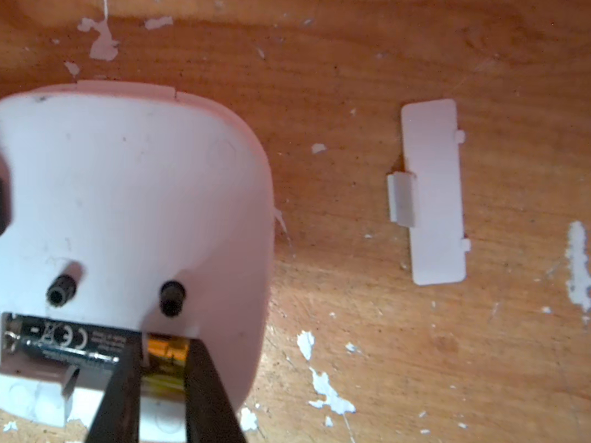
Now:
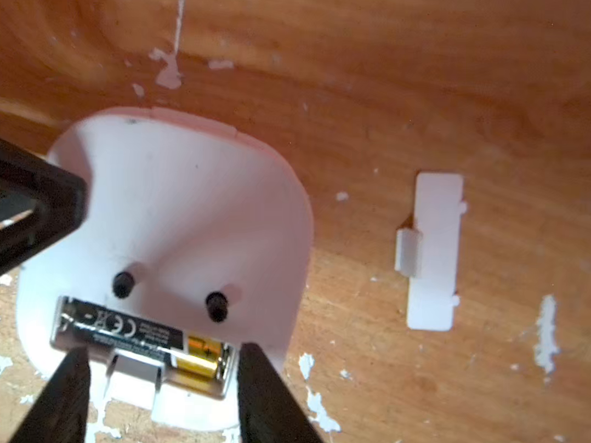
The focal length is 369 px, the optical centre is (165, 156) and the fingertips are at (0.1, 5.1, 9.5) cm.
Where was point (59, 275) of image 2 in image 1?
out of view
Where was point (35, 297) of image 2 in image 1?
out of view
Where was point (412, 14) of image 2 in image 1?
out of view
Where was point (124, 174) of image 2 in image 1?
[44, 162]
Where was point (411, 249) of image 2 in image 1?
[406, 194]
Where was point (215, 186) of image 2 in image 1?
[151, 159]
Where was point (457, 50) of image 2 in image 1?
out of view
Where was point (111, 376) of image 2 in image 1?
[71, 394]
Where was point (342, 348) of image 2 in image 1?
[344, 319]
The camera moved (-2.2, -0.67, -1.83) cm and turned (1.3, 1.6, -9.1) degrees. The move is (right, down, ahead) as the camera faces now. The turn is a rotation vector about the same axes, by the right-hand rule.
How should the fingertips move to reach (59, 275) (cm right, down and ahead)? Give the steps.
Match in image 1: out of view, so can't triangulate
Depth ≈ 12.0 cm
Right of the camera ≈ -3.4 cm
Down from the camera ≈ 3.6 cm
Offset = (right, down, depth) − fingertips = (-3.4, 3.6, 12.0) − (0.1, 5.1, 9.5) = (-3.5, -1.5, 2.5) cm
Is that point where the fingertips would close? no
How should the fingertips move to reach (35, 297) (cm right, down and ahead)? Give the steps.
Match in image 1: out of view, so can't triangulate
Depth ≈ 12.2 cm
Right of the camera ≈ -4.3 cm
Down from the camera ≈ 4.4 cm
Offset = (right, down, depth) − fingertips = (-4.3, 4.4, 12.2) − (0.1, 5.1, 9.5) = (-4.4, -0.7, 2.7) cm
Is that point where the fingertips would close? no
